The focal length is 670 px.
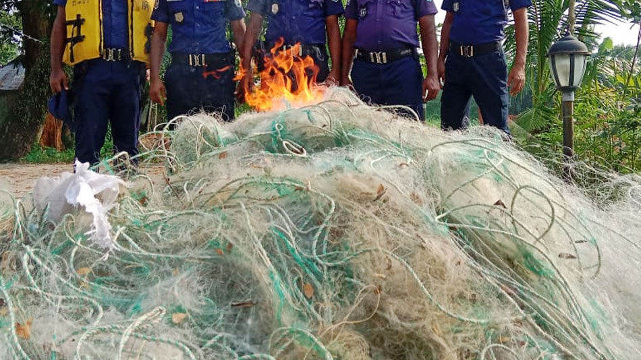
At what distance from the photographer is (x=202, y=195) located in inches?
108

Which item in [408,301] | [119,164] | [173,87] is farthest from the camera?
[173,87]

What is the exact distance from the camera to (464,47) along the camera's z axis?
16.6 ft

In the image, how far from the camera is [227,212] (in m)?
2.52

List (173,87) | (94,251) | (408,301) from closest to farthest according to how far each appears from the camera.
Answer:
1. (408,301)
2. (94,251)
3. (173,87)

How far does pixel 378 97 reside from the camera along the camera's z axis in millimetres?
5251

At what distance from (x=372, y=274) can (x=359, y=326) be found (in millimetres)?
175

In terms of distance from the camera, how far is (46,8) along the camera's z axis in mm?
11603

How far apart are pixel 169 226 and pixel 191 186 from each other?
44 centimetres

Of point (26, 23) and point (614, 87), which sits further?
point (26, 23)

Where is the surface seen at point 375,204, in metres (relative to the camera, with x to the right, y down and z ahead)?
(0.20, 0.09, 2.44)

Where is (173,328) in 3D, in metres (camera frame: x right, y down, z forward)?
(-0.46, 0.46, 2.12)

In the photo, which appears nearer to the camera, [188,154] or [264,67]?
[188,154]

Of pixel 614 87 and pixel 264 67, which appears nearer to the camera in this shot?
pixel 264 67

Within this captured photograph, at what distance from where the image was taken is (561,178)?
407cm

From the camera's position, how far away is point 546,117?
843cm

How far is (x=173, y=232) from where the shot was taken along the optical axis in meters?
2.61

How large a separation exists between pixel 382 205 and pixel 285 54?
2.98 meters

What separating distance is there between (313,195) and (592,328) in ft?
3.59

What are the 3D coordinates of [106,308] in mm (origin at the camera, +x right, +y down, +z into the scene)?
(-723, 434, 2304)

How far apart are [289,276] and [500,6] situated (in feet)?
11.8

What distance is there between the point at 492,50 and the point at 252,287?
3407 millimetres

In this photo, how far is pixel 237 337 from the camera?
217cm
